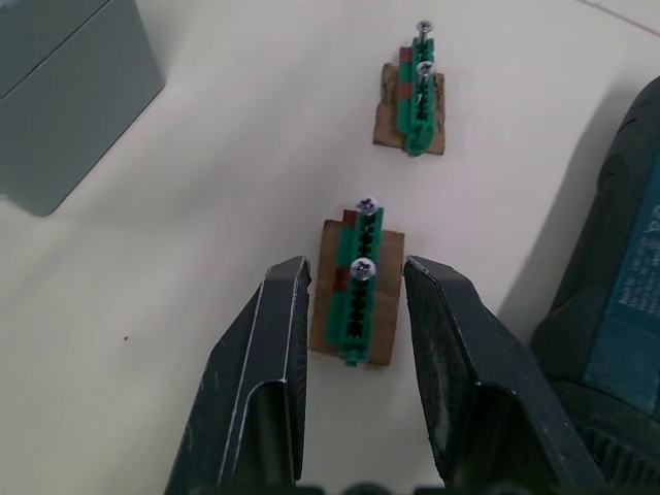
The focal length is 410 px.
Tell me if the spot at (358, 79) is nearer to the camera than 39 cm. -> yes
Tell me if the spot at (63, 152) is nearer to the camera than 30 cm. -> yes
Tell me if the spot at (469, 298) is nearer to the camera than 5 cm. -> no
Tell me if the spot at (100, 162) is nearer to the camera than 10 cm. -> no
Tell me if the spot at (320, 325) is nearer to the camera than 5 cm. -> no
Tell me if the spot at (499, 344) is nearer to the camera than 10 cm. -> yes
